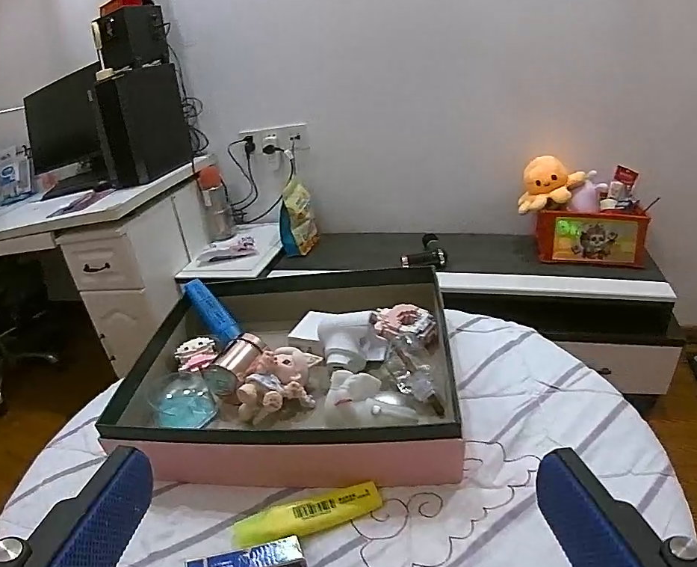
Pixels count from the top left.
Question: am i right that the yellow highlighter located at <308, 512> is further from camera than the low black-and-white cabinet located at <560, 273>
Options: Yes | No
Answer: No

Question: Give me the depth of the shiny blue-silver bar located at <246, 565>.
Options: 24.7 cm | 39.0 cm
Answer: 24.7 cm

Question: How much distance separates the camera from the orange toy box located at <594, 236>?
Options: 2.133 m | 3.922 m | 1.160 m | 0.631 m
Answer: 1.160 m

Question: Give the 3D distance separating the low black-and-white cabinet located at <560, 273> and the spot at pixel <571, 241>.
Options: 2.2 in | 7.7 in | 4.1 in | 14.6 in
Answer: 4.1 in

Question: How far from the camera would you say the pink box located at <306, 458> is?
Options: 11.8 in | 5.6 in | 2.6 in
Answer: 11.8 in

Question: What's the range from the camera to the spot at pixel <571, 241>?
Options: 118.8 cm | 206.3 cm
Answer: 118.8 cm

